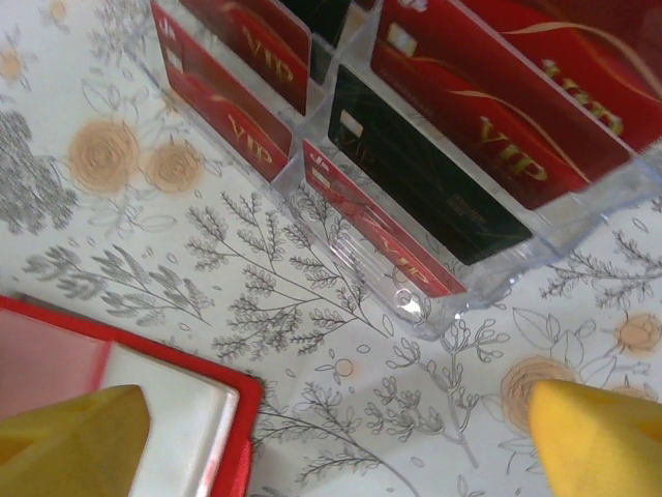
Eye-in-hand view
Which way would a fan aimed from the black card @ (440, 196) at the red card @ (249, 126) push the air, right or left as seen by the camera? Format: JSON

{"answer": "left"}

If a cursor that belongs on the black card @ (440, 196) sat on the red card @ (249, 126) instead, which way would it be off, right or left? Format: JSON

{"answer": "left"}

